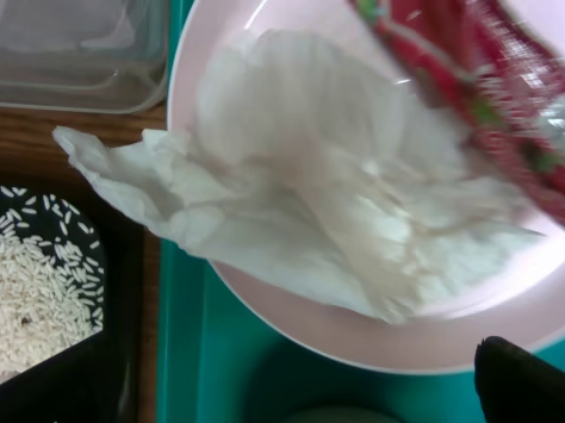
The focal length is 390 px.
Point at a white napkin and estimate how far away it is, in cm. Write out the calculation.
Pixel: (316, 190)
Edges: (243, 270), (365, 67)
Size in the image = √((365 - 243)² + (270 - 67)²) = 237 px
Physical size ≈ 8.8 cm
Depth = focal length × physical size / size in the image = 390 × 8.8 / 237 = 14.5 cm
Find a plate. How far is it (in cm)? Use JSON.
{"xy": [559, 285], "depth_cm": 15.4}
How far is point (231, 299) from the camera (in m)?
0.182
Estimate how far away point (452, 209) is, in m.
0.141
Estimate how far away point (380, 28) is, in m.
0.138
